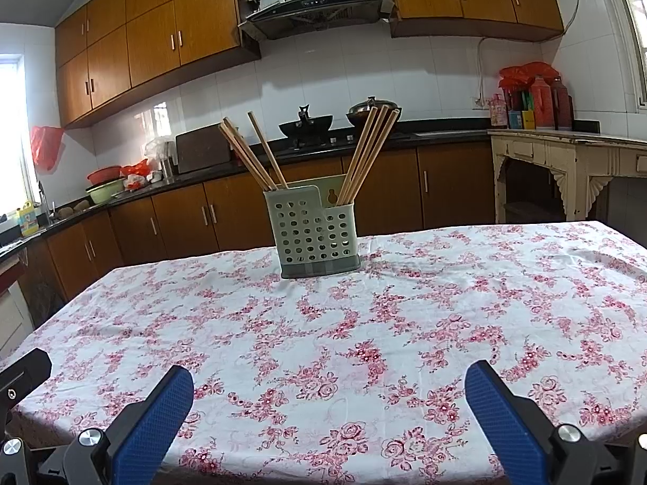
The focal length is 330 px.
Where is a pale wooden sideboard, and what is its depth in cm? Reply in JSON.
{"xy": [583, 163], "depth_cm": 72.0}
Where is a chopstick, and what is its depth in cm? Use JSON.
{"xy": [394, 117], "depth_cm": 39.1}
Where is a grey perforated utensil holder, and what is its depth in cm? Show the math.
Position in the image: (314, 232)
Edges: (274, 236), (354, 220)
Apparent size = √((354 - 274)² + (236 - 220)²) = 82 px
Real size ≈ 12.6 cm
Depth = focal length · real size / apparent size = 330 · 12.6 / 82 = 50.7 cm
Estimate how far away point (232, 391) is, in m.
0.30
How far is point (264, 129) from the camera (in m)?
2.05
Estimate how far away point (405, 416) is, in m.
0.24
